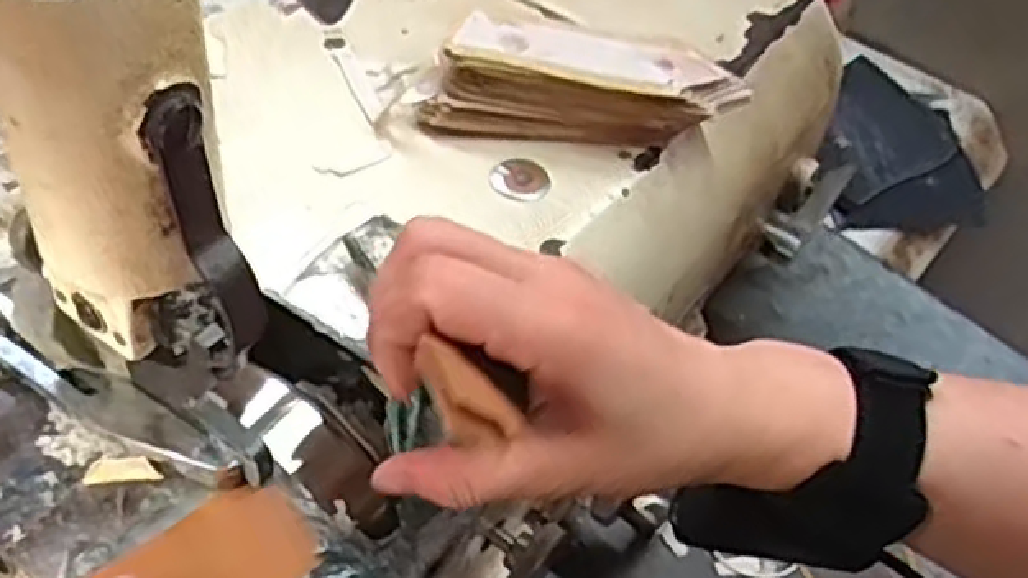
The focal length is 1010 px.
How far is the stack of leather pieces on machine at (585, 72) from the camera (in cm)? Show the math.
Endpoints: (439, 72), (751, 93)
True span: about 13.0 cm
Span in pixels = sqrt((751 - 439)^2 + (93 - 72)^2) = 313 px
Depth = focal length * true span / span in pixels = 1010 * 13.0 / 313 = 41.9 cm
